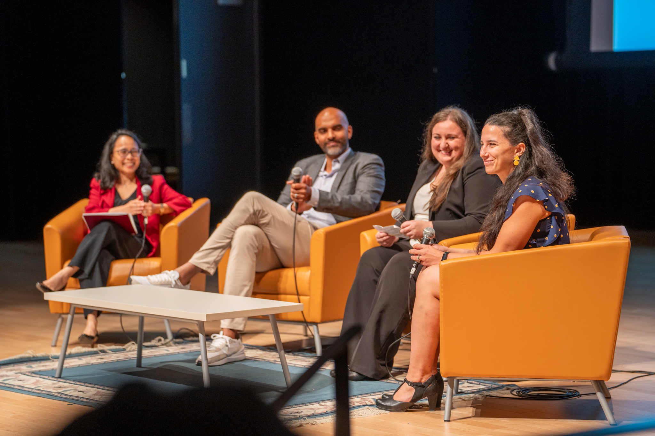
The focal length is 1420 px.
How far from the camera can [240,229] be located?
7250mm

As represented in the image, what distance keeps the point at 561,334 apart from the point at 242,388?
10.6ft

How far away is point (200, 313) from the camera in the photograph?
200 inches

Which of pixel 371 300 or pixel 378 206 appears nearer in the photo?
pixel 371 300

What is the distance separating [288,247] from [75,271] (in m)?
1.19

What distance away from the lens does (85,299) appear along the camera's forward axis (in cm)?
586

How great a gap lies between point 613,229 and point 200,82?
9972 millimetres

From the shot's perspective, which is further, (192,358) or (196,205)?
(196,205)

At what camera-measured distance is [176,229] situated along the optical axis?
25.7 feet

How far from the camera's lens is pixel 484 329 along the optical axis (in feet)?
15.6

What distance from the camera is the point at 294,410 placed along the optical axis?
4.91 metres

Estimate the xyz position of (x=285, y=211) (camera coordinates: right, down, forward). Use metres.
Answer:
(-0.22, -0.03, 7.61)

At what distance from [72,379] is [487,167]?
6.87ft

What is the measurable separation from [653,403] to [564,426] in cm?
67

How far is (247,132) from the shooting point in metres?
15.1

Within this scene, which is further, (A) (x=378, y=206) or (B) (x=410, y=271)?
(A) (x=378, y=206)

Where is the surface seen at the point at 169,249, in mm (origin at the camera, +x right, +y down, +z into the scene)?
(-872, 177, 7824)

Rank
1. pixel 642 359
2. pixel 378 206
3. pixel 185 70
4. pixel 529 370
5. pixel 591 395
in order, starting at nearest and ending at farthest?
1. pixel 529 370
2. pixel 591 395
3. pixel 642 359
4. pixel 378 206
5. pixel 185 70

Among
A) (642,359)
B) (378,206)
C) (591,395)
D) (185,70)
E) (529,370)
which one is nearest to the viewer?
(529,370)

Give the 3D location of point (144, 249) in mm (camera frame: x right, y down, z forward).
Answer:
(-1066, 186, 8227)

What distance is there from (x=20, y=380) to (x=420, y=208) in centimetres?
206

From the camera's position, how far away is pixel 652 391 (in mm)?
5562

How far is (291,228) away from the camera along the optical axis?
24.7ft
